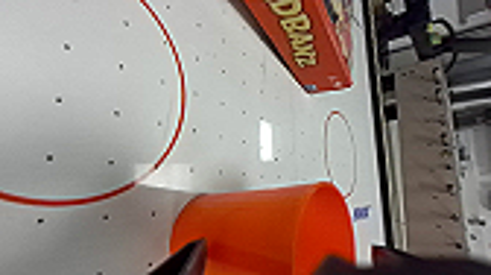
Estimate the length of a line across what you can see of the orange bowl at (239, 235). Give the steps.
True size ≈ 10.0 cm
Endpoints: (170, 243), (350, 224)
Size in pixels = √((350 - 170)² + (243 - 224)²) = 181 px
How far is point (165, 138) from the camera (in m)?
0.153
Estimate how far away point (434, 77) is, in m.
1.660
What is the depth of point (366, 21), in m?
0.585
